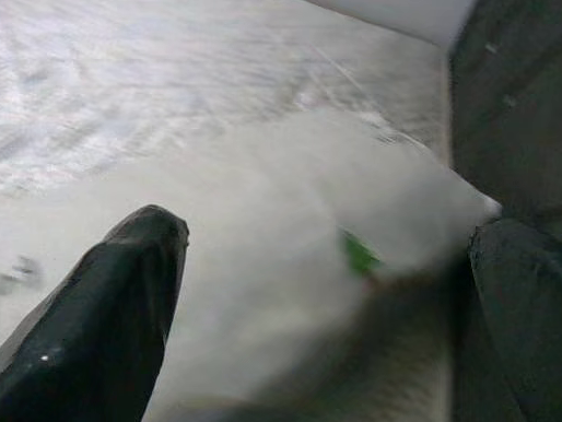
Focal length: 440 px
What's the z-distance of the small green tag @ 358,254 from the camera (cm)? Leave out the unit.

39.8

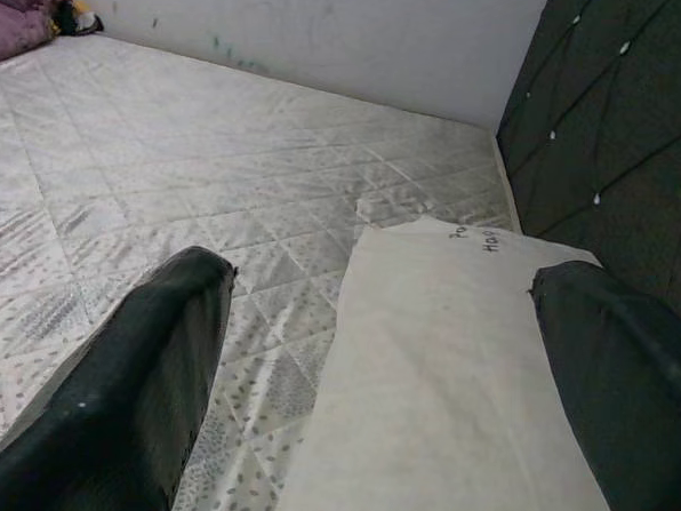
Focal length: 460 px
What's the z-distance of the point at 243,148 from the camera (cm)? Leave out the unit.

95.2

